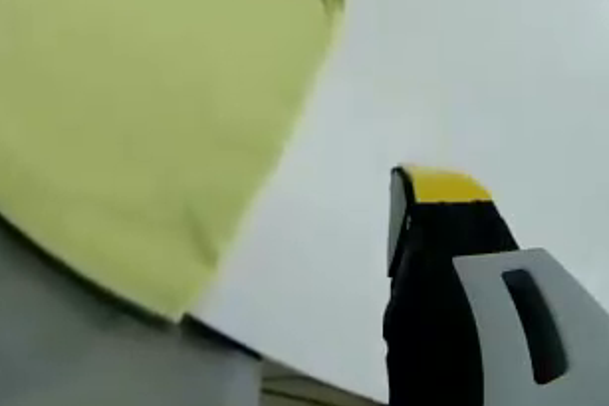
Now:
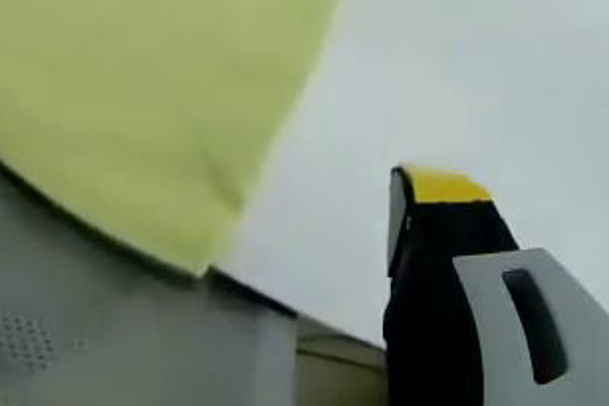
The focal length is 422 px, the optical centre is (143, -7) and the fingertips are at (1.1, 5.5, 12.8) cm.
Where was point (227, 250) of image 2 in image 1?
[201, 299]
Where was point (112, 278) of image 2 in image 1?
[94, 318]
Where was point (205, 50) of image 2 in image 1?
[190, 120]
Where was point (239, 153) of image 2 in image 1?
[216, 214]
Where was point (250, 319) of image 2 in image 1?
[220, 361]
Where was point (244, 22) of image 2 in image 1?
[228, 97]
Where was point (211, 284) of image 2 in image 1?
[185, 328]
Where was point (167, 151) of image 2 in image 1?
[151, 210]
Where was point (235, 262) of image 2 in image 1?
[208, 310]
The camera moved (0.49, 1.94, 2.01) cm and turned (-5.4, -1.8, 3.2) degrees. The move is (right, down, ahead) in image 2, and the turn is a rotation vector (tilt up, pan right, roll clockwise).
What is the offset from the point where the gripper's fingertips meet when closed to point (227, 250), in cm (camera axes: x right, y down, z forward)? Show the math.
Same point in image 1: (201, 299)
Lens distortion: too large to triangulate
Depth ≈ 15.6 cm
Right of the camera ≈ 3.6 cm
Down from the camera ≈ 11.2 cm
Offset = (right, down, depth) - fingertips = (3.6, 11.2, 15.6) - (1.1, 5.5, 12.8) = (2.5, 5.7, 2.8) cm
If I closed now, would that point be between the fingertips? no
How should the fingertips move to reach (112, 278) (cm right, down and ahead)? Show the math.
Same point in image 1: (94, 318)
Lens distortion: too large to triangulate
Depth ≈ 15.5 cm
Right of the camera ≈ -1.4 cm
Down from the camera ≈ 12.6 cm
Offset = (right, down, depth) - fingertips = (-1.4, 12.6, 15.5) - (1.1, 5.5, 12.8) = (-2.5, 7.1, 2.7) cm
If I closed now, would that point be between the fingertips? no
